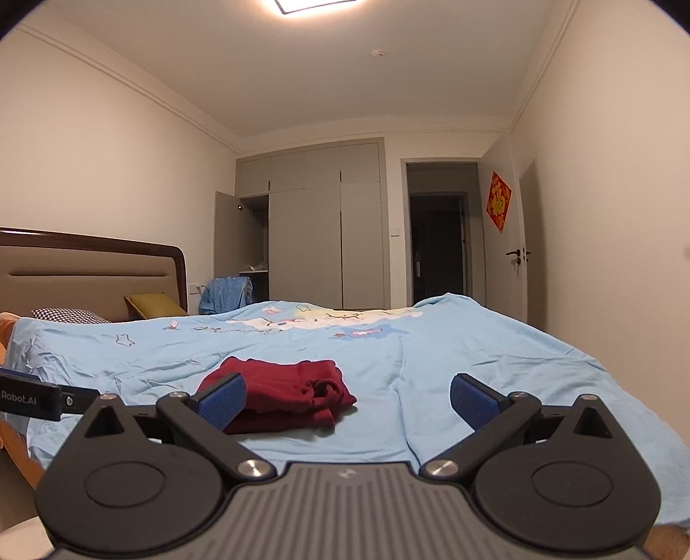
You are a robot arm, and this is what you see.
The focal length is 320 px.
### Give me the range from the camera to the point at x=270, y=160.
around 336 centimetres

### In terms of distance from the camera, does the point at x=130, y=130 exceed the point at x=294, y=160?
no

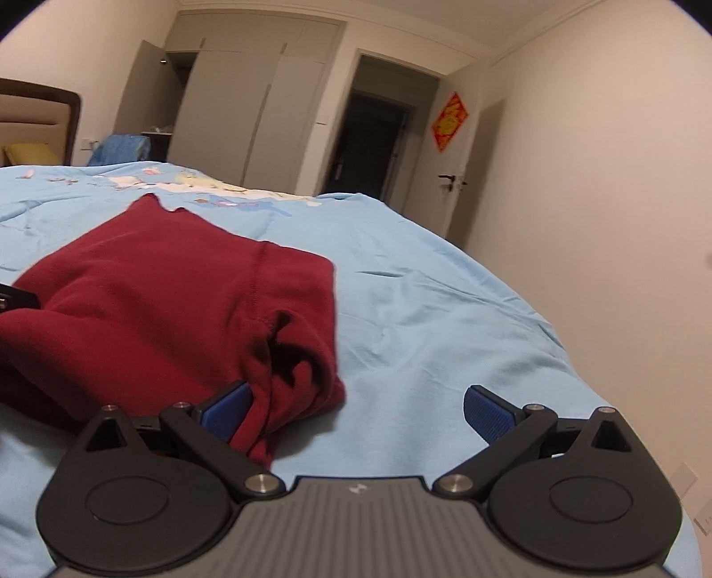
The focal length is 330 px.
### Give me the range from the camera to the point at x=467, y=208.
around 249 centimetres

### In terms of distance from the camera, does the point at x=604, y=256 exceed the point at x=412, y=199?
no

